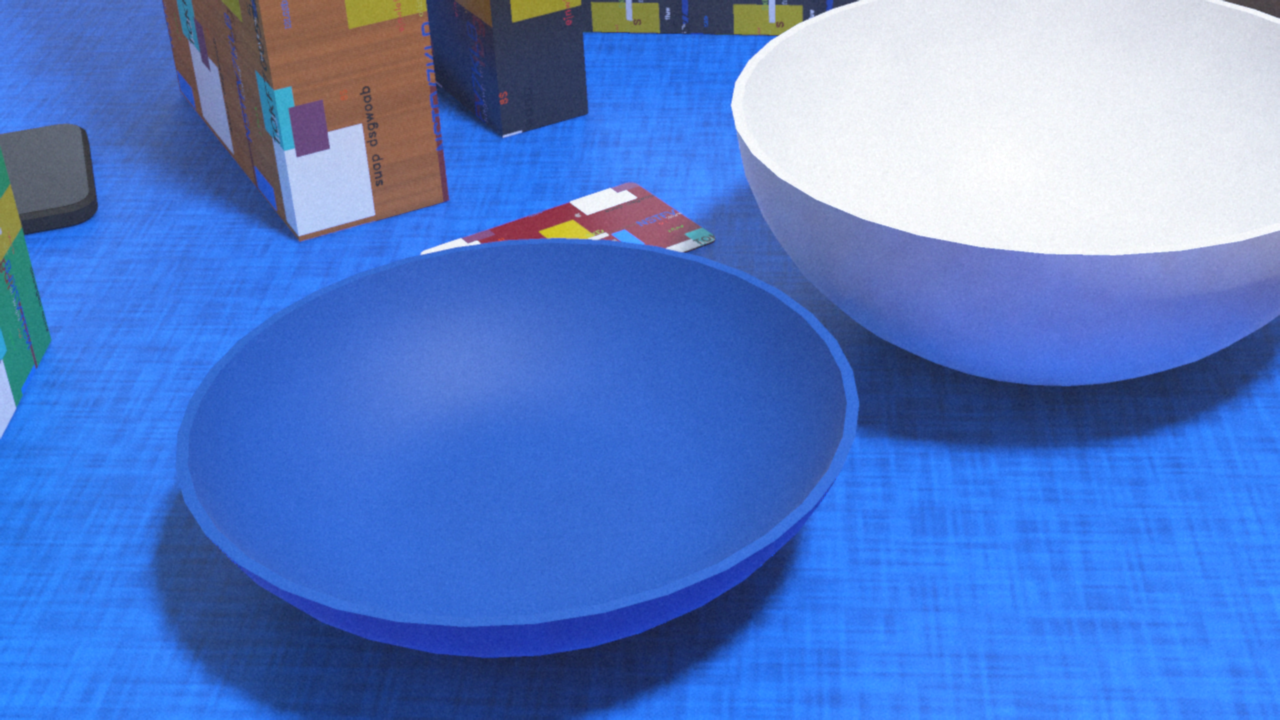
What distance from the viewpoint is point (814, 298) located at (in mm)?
570

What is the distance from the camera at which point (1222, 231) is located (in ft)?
1.845

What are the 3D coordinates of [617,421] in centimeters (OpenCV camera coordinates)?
(-0.6, 1.7, 50.9)

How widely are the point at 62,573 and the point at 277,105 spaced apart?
0.186m

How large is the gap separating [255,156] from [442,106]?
9.3 cm

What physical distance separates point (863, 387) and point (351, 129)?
0.200m

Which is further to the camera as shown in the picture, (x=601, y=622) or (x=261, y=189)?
(x=261, y=189)

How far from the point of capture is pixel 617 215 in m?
0.622

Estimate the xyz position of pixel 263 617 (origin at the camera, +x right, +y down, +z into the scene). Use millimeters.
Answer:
(-95, 65, 452)

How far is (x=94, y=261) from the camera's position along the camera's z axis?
61.3cm

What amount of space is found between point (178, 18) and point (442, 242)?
16.2 centimetres

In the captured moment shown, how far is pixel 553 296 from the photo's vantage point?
1.723 ft

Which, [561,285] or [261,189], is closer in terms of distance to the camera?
[561,285]

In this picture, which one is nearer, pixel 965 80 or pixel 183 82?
pixel 965 80

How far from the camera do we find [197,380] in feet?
1.794

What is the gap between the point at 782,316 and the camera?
49.0 centimetres

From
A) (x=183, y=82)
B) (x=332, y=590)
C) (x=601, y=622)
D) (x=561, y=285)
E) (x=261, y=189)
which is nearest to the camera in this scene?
(x=601, y=622)

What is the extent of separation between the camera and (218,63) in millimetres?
650

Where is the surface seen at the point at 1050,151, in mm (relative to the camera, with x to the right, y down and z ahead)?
(137, -70, 602)

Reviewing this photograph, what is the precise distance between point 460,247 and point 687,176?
143 mm

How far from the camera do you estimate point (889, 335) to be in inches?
19.76

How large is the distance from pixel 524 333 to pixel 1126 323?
170mm

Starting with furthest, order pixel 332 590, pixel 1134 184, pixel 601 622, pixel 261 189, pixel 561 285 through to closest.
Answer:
1. pixel 261 189
2. pixel 1134 184
3. pixel 561 285
4. pixel 332 590
5. pixel 601 622
